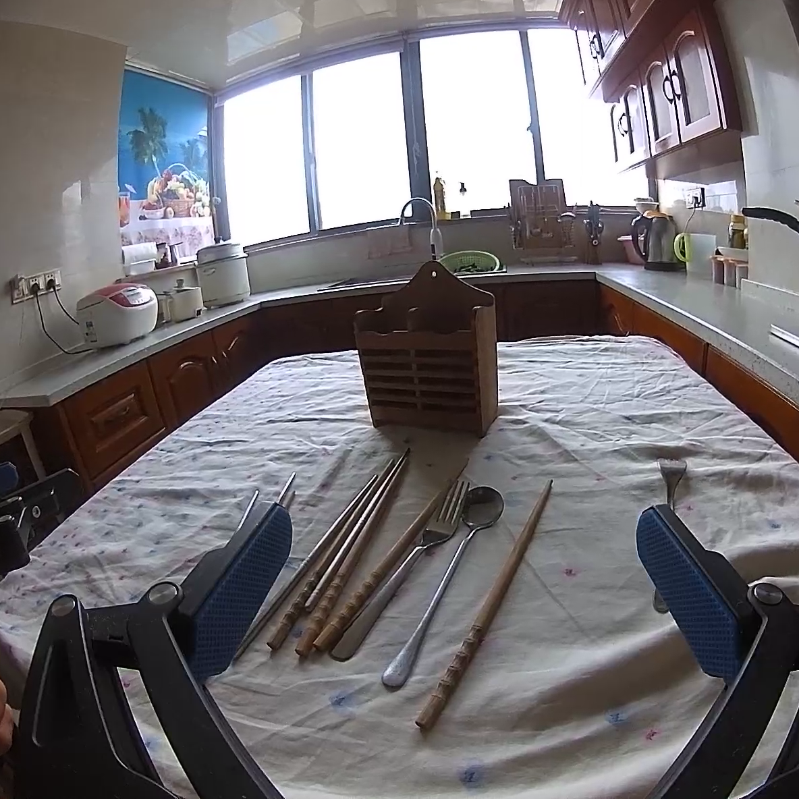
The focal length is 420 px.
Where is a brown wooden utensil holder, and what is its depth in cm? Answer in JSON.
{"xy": [430, 361], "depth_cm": 44.0}
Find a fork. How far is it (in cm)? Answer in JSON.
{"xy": [440, 530], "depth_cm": 30.5}
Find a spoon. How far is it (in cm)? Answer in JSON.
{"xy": [484, 507], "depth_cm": 31.2}
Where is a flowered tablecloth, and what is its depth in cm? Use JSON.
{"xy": [588, 428], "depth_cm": 43.6}
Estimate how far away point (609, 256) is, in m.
1.864
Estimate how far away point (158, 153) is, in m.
1.563
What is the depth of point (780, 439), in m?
0.410
